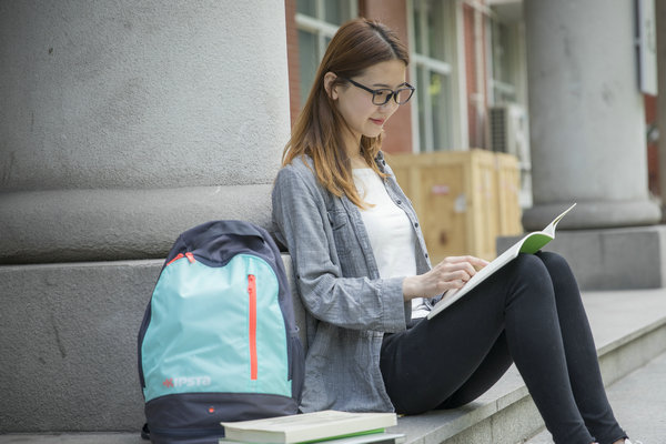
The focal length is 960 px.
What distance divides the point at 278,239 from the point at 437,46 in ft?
40.8

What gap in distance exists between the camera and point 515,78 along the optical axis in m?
18.8

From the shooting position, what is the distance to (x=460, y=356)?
110 inches

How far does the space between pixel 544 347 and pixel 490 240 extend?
27.3 feet

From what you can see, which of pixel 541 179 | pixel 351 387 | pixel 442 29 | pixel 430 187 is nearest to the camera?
pixel 351 387

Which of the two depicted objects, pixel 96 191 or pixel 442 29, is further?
pixel 442 29

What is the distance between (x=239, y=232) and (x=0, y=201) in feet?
3.49

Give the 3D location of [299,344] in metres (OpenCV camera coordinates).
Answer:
(-0.09, 0.34, 2.64)

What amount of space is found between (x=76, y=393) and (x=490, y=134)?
14.2 m

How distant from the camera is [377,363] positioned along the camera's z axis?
2.89 m

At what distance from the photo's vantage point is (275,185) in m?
2.96

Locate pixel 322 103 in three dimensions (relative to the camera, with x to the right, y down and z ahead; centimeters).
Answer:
(-3, -38, 309)

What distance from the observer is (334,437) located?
2.34 metres

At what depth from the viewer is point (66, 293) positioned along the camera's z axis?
3.10 metres

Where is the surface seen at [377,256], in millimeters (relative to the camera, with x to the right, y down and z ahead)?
(142, 110, 3033)

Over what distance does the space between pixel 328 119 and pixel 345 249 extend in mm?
436

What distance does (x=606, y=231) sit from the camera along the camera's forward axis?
7840 mm

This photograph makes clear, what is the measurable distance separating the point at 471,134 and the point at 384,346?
13186 mm

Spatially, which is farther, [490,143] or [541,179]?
[490,143]

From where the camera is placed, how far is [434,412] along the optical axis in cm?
305

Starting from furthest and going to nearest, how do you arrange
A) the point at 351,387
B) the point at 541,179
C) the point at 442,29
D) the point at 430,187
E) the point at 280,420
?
the point at 442,29 > the point at 430,187 > the point at 541,179 > the point at 351,387 > the point at 280,420

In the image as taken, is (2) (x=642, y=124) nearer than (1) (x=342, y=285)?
No

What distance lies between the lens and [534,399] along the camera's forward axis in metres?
2.73
